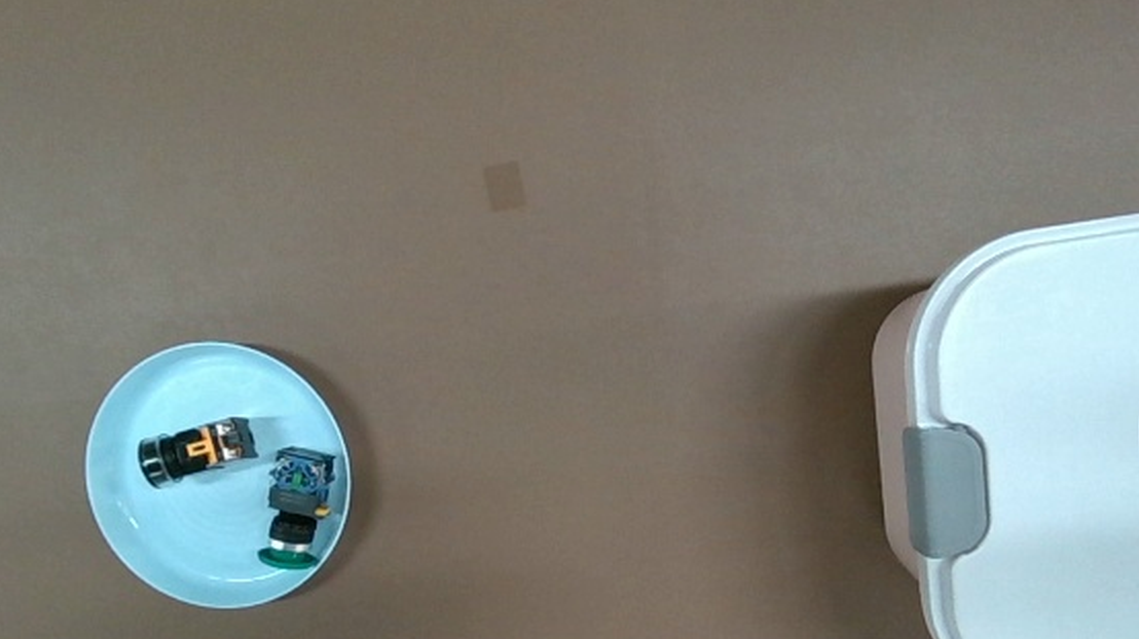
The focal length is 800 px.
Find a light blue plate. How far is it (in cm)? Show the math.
Location: (188, 537)
Edges: (87, 475), (350, 475)
Size in pixels = 350 − 87 = 263 px
Physical size ≈ 18.5 cm
Distance from the camera = focal length × physical size / size in pixels = 800 × 18.5 / 263 = 56.3 cm
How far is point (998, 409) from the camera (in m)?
0.378
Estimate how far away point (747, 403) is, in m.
0.537
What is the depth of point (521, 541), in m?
0.557
